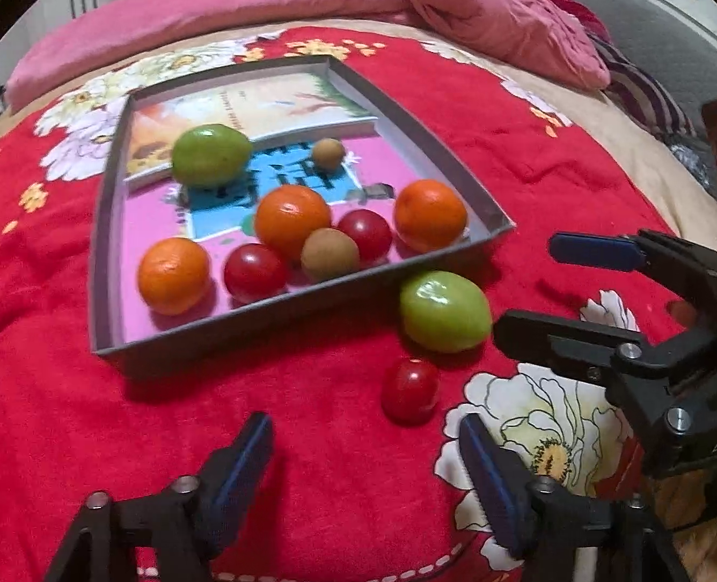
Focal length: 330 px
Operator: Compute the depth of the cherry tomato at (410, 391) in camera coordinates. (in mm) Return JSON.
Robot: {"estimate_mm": 137}
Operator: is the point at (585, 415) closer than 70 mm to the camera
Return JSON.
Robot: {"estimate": false}
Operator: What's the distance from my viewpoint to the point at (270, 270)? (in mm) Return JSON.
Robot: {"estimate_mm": 145}
